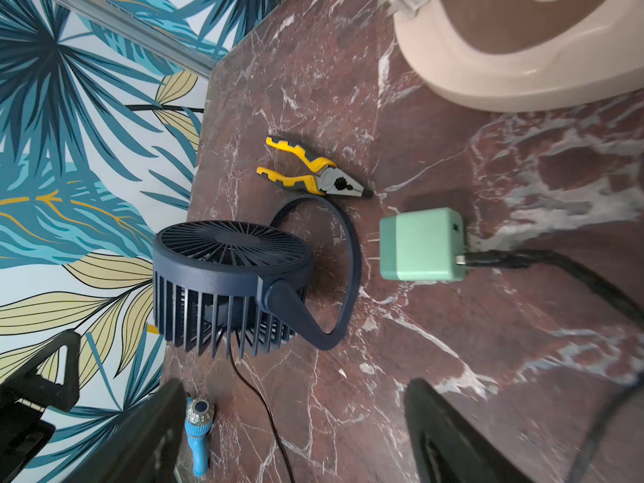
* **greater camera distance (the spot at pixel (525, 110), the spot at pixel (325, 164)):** the spot at pixel (325, 164)
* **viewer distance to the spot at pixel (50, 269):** 45.5 cm
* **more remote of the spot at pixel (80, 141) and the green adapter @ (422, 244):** the spot at pixel (80, 141)
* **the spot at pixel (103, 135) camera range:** 49.3 cm
